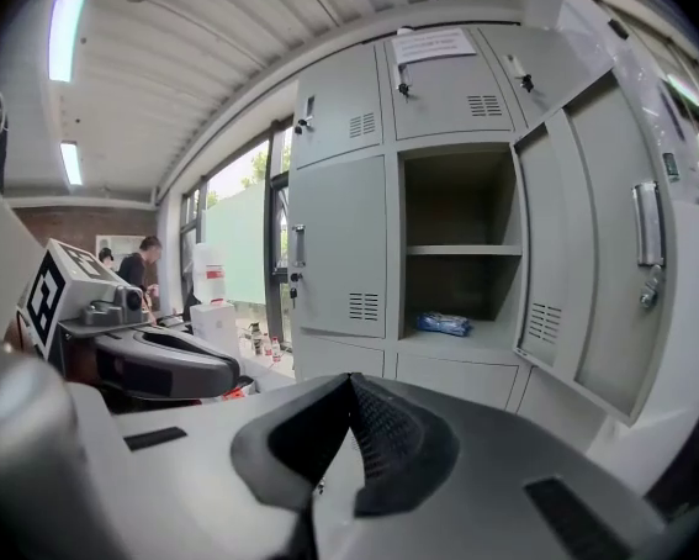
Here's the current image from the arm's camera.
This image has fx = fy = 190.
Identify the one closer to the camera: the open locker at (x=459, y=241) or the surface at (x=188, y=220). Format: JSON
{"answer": "open locker at (x=459, y=241)"}
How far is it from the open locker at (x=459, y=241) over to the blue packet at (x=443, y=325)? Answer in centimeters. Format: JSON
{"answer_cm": 39.9}
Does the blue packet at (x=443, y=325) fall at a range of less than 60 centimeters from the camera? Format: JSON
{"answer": true}
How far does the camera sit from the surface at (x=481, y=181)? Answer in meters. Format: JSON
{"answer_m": 0.478}
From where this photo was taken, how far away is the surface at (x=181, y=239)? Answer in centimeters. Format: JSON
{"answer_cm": 268.9}
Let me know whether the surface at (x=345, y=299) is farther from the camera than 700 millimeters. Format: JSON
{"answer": false}
